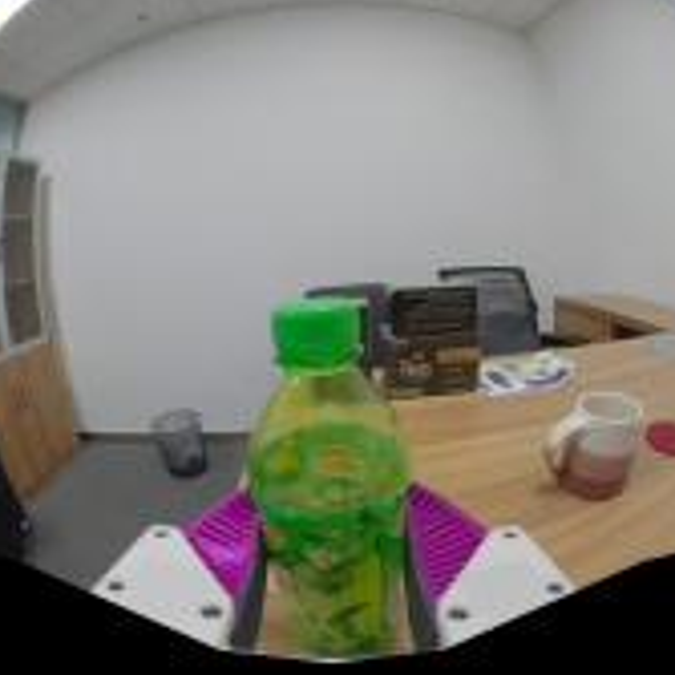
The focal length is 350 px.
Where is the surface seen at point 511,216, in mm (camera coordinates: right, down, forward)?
(945, -661, 1674)

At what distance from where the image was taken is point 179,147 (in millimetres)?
1527

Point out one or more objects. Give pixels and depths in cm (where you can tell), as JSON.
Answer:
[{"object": "small dark bin", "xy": [183, 438], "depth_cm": 154.1}, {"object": "green-capped bottle", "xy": [325, 491], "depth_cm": 9.9}, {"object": "light wooden table", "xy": [668, 499]}, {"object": "chairs", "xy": [507, 305], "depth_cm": 126.9}, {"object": "white mug", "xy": [600, 442], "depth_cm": 22.8}]

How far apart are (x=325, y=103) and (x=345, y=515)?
74.78 inches

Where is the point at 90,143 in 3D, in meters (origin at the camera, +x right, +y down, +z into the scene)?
(-1.470, -1.171, 1.459)

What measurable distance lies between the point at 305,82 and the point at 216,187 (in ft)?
2.42

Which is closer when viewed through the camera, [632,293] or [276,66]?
[632,293]

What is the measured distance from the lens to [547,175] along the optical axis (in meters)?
1.63

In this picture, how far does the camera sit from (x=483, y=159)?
1.61m

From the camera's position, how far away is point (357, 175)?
1.61 metres

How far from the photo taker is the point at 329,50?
1.45 m

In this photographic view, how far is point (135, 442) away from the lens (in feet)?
6.04

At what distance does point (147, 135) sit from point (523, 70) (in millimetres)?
2297

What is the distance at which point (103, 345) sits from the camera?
67.61 inches

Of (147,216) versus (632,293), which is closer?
(632,293)

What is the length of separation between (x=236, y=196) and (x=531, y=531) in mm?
1756

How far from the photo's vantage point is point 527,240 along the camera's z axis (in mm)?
1703

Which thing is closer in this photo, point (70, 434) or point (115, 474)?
point (115, 474)
